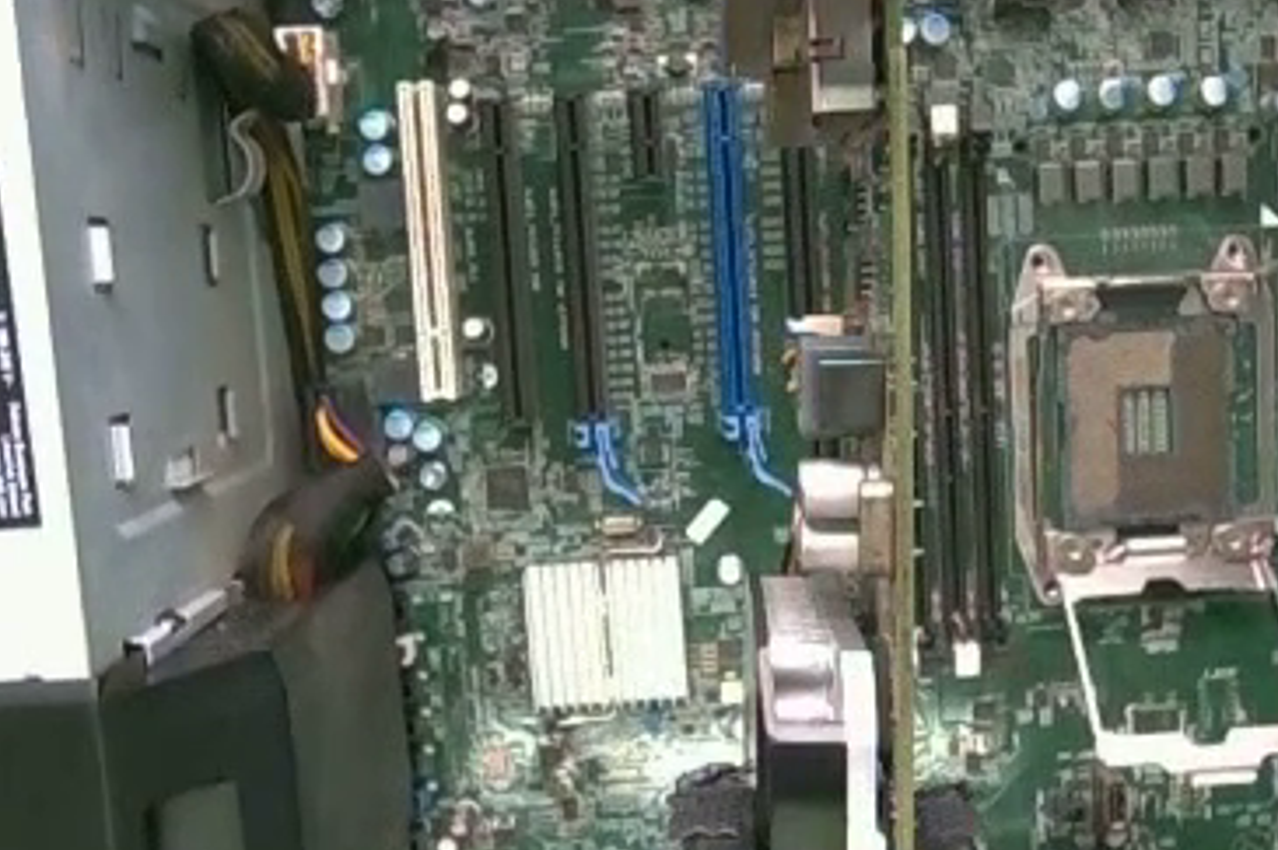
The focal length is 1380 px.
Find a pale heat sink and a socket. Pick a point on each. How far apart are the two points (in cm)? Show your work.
Pale heat sink: pixel (603, 627), depth ≈ 39.2 cm
Socket: pixel (1143, 418), depth ≈ 39.3 cm
Offset in the image plane ≈ 16.5 cm
Depth offset = 39.3 − 39.2 = 0.1 cm
Total distance = √(offset in the image plane² + depth offset²) = √(16.5² + 0.1²) = 16.5 cm
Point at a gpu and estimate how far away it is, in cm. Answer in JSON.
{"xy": [821, 753], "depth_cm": 12.9}
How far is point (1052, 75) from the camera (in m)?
0.384
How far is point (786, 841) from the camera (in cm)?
12.7
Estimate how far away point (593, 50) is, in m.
0.379
